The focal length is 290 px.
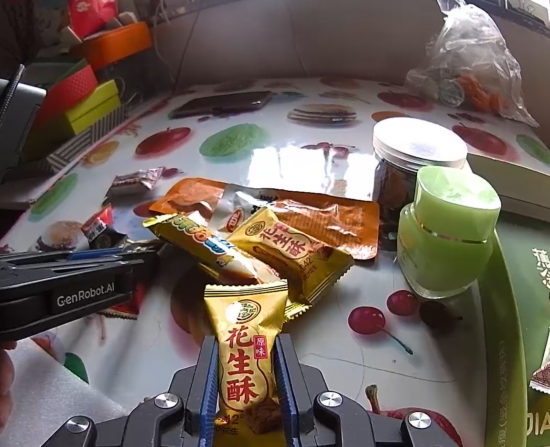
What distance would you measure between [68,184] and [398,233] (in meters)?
0.413

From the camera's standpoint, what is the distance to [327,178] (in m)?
0.258

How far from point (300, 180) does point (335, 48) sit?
442 millimetres

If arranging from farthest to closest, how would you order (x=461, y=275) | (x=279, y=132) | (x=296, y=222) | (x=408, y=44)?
(x=408, y=44), (x=279, y=132), (x=296, y=222), (x=461, y=275)

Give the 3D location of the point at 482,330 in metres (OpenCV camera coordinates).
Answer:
(0.123, 0.055, 0.132)

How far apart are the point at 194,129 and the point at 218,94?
191mm

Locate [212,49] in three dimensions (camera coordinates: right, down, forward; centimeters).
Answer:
(-13.0, -41.0, 59.0)

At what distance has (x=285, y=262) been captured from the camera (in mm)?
166

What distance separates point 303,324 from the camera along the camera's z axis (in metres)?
0.153

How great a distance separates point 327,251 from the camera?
16.8 centimetres

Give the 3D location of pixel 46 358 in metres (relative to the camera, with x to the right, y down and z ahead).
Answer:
(-0.158, 0.089, 0.142)

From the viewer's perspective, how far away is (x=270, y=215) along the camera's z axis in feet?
0.640

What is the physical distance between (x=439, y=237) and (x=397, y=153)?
2.58 inches

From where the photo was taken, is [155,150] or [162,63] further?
[162,63]

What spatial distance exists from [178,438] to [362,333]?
4.43 inches

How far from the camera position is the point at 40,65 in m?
0.445

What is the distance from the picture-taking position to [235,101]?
448mm

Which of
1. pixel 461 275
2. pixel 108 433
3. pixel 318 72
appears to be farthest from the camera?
pixel 318 72

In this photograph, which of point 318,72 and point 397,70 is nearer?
point 397,70

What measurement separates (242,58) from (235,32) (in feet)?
0.217

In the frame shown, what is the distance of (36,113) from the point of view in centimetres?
8.3

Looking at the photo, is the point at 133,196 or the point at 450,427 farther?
the point at 133,196

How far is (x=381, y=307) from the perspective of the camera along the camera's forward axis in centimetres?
15.5
